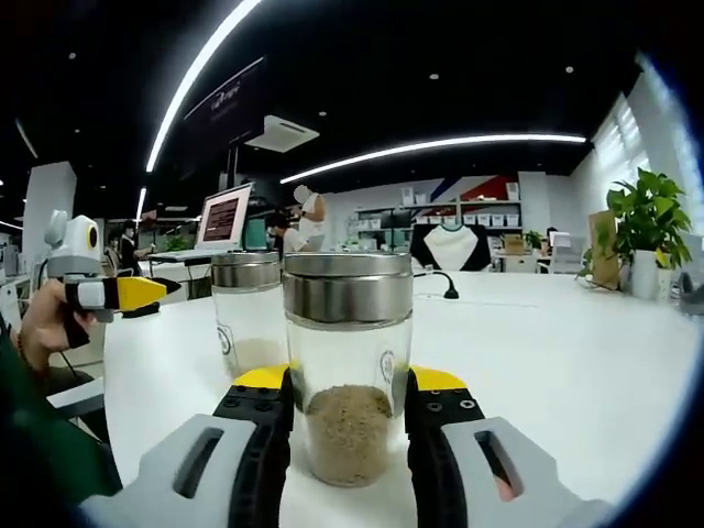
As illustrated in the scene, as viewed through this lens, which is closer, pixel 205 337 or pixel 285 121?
pixel 205 337

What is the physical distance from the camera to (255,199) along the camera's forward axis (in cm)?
191.7

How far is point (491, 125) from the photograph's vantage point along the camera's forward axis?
2.68m

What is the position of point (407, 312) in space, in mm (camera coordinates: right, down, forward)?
(22, 19, 87)

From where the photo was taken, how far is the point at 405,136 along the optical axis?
3427 mm

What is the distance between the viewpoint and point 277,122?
2.48 metres

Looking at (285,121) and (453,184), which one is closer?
(285,121)

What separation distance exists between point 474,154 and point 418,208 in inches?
71.53

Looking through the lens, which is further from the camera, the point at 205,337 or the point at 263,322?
the point at 205,337

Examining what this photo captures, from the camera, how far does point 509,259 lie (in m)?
2.23

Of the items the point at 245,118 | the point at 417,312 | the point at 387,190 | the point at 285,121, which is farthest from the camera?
the point at 387,190

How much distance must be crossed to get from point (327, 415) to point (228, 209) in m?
0.87

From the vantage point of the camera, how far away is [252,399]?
6.9 cm

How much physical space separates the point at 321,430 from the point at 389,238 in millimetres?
4143

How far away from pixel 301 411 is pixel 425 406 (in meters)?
0.05

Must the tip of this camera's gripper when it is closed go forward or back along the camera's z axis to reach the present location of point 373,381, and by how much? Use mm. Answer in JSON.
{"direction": "back", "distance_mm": 48}

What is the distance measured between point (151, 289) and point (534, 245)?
10.856 ft

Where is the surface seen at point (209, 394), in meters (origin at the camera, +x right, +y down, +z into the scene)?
(-0.124, 0.115, 0.154)

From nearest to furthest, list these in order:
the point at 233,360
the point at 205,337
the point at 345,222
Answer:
1. the point at 233,360
2. the point at 205,337
3. the point at 345,222

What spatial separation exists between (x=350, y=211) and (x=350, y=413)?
18.772ft

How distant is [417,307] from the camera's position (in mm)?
453

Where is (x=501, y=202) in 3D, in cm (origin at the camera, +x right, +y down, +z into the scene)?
(305.5, -123.5, 386.8)

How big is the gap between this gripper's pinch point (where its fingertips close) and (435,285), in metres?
0.60

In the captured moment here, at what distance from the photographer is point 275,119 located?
7.868 ft

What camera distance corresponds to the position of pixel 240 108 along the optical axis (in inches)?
24.21

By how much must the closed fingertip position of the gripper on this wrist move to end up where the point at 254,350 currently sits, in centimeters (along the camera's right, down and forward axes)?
(-7.7, 0.4, 1.5)

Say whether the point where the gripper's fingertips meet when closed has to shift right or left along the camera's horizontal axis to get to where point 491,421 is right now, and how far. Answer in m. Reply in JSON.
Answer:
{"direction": "right", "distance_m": 0.034}
